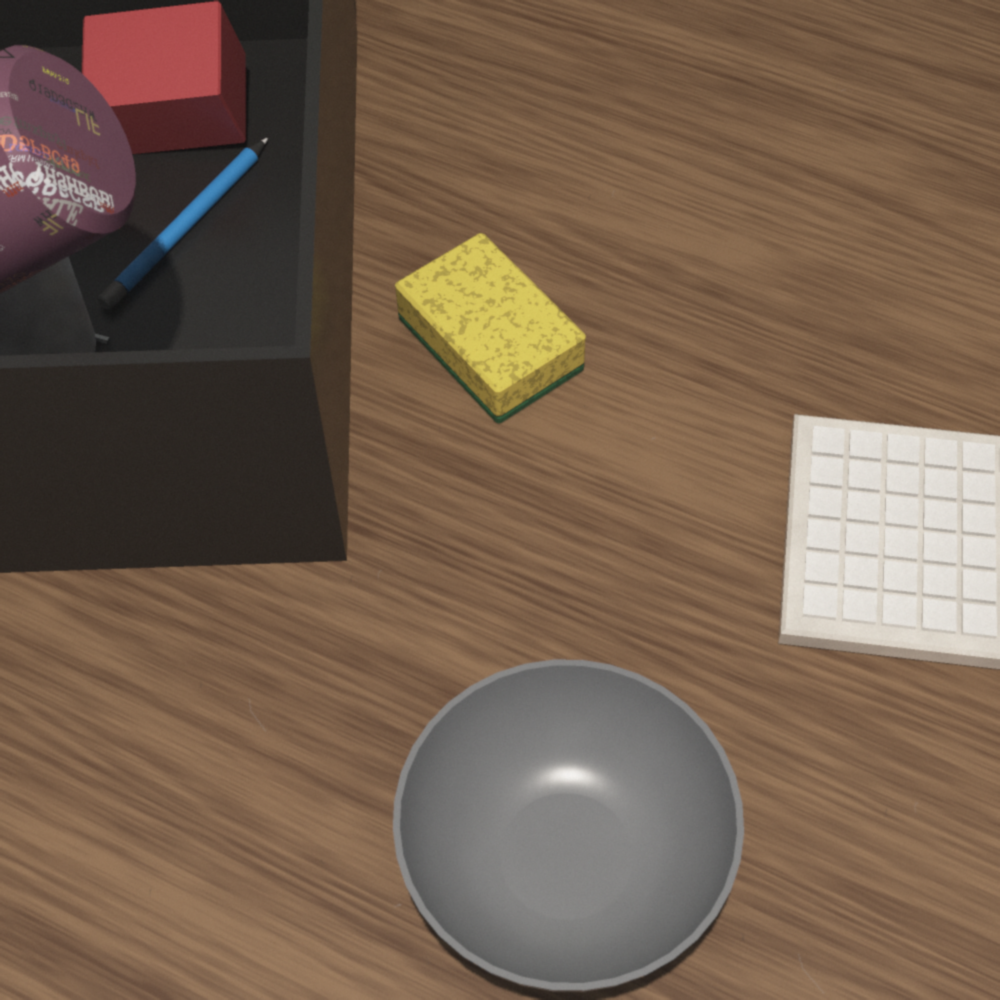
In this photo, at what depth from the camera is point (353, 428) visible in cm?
91.9

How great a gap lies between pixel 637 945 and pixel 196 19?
0.56 m

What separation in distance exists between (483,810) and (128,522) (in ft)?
0.72

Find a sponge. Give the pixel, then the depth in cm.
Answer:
(490, 327), 91.5 cm

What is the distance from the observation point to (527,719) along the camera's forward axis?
2.630 ft

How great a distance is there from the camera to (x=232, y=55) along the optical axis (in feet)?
3.27

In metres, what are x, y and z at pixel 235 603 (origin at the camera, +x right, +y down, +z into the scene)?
(-0.132, 0.051, 0.864)

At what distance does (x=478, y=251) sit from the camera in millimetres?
943

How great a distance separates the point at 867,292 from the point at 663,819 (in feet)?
1.11

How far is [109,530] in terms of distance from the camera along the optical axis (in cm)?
84.4

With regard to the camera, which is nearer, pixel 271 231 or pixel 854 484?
pixel 854 484

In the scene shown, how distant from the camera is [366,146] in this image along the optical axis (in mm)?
1028

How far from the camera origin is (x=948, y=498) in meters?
0.87

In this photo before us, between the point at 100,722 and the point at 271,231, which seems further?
the point at 271,231

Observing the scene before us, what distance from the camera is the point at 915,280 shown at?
96.7 cm

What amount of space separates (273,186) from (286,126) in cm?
4.8

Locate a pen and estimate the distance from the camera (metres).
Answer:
(180,226), 0.981 metres

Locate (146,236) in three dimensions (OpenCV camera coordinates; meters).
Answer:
(-0.201, -0.150, 0.989)
